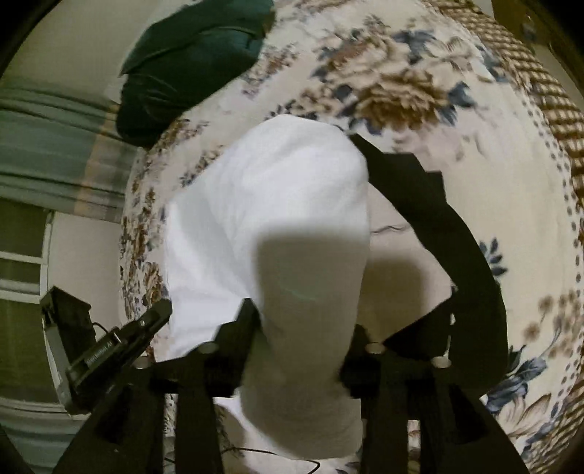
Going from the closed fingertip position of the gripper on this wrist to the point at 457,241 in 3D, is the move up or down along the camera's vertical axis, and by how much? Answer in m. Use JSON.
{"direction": "up", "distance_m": 0.044}

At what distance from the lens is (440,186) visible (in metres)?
0.251

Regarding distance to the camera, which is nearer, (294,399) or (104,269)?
(294,399)

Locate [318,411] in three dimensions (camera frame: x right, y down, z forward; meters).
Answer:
(0.012, 0.075, 0.082)

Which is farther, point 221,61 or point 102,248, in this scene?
point 102,248

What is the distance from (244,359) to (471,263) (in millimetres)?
283

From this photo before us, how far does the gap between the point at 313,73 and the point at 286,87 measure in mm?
79

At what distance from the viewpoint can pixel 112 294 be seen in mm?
1112

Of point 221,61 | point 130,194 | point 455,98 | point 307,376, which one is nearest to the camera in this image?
point 307,376

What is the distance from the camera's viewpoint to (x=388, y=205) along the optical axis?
290mm

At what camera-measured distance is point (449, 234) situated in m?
0.238

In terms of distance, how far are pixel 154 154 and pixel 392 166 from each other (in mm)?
1075

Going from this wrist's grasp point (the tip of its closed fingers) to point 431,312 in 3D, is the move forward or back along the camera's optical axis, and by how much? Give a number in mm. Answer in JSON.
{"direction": "forward", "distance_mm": 108}

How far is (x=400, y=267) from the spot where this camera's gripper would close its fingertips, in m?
0.204

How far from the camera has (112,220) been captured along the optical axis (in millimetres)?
1220

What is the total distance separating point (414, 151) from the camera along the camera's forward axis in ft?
0.909

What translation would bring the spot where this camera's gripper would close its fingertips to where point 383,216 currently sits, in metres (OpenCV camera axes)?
(0.127, -0.080, 0.164)

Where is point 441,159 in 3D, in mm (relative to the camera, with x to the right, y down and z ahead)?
(215, -126, 251)

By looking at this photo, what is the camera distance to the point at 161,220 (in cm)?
71.8

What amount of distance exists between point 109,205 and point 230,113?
4.212 ft

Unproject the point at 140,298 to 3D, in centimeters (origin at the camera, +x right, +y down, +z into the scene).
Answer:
(-63.4, 21.3, 77.6)

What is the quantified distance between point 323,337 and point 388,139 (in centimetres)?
33.3

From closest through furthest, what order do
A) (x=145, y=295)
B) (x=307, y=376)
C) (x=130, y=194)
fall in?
(x=307, y=376)
(x=145, y=295)
(x=130, y=194)

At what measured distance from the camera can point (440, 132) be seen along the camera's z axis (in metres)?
0.251

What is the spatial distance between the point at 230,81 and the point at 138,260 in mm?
816

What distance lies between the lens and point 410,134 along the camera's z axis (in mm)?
281

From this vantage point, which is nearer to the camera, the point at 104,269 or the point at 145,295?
the point at 145,295
